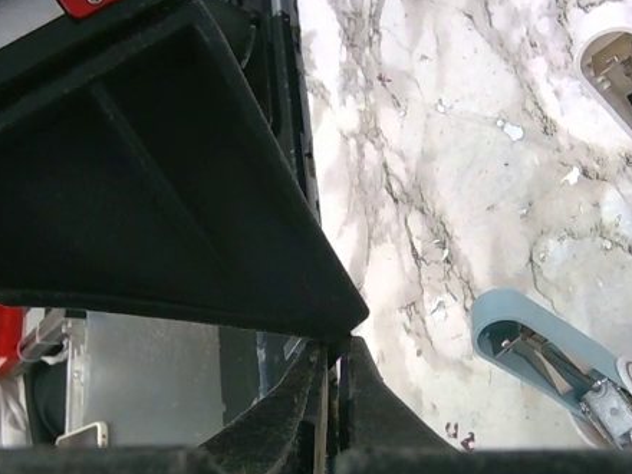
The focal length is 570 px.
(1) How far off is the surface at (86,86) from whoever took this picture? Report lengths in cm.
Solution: About 9.7 cm.
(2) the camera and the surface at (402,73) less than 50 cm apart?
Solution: Yes
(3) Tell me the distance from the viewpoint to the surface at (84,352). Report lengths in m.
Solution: Around 0.781 m.
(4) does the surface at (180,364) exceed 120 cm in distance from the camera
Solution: No
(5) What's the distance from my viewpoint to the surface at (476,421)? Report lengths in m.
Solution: The surface at (476,421) sits about 0.258 m away.
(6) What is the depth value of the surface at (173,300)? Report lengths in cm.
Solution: It's 11.4 cm away.
